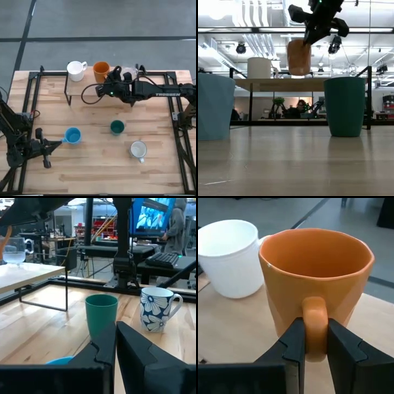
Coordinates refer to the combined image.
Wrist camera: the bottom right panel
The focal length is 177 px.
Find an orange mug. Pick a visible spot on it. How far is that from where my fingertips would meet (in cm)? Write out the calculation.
Where the fingertips would meet: at (319, 326), depth ≈ 10.9 cm
Orange mug: at (314, 279), depth ≈ 10.2 cm
Ahead = object depth − fingertip depth = 10.2 − 10.9 = -0.7 cm
Right of the fingertips ≈ -0.4 cm
Down from the fingertips ≈ -2.8 cm
Distance = √(ahead² + right² + down²) = √((-0.7)² + (-0.4)² + (-2.8)²) = 2.9 cm
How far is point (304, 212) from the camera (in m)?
2.62
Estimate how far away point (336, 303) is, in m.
0.11
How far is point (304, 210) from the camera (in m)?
2.68
